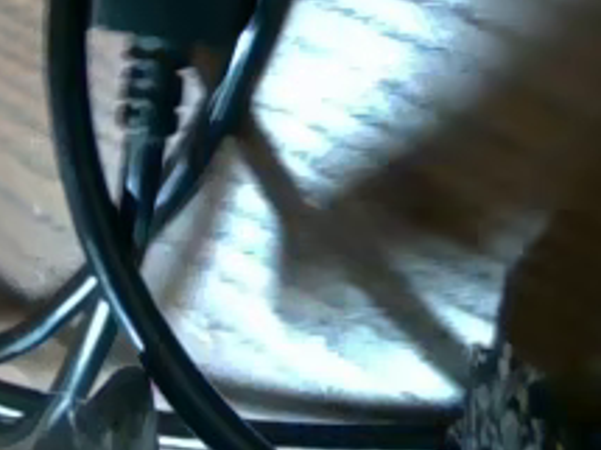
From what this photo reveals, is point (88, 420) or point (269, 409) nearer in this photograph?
point (88, 420)

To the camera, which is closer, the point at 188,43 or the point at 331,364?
the point at 188,43

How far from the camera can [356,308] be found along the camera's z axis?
10.6cm

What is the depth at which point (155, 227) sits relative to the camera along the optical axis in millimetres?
108

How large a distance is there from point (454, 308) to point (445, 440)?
0.056ft

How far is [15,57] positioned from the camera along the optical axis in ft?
0.367

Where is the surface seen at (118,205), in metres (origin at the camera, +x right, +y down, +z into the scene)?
(-0.021, -0.002, 0.104)

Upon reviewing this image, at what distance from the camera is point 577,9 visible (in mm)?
81

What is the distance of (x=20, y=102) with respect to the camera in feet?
0.376

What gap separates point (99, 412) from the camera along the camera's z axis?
0.085 meters

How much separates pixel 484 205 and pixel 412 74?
0.61 inches

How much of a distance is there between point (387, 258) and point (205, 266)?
24 millimetres

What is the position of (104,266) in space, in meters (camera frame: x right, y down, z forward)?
(-0.020, 0.004, 0.094)

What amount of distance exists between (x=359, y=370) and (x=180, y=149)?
3.3 cm

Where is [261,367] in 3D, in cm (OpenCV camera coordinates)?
(-0.5, 1.7, 11.6)

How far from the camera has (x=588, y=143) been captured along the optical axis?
0.283ft

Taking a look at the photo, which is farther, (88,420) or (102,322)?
(102,322)

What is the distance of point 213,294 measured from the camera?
11.4cm

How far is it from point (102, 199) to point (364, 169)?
0.091ft

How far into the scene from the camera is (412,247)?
0.099m

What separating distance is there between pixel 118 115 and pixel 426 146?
0.032 meters
